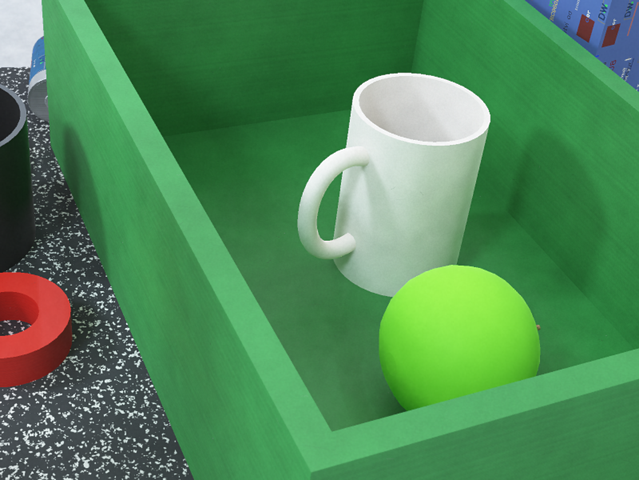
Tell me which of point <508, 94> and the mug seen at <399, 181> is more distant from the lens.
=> point <508, 94>
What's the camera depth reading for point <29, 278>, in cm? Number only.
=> 53.3
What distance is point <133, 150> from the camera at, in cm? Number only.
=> 46.1
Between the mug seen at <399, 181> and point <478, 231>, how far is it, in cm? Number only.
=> 11.7
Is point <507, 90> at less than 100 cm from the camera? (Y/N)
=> Y
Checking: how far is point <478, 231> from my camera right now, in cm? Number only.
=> 63.1
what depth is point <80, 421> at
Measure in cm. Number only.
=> 48.7
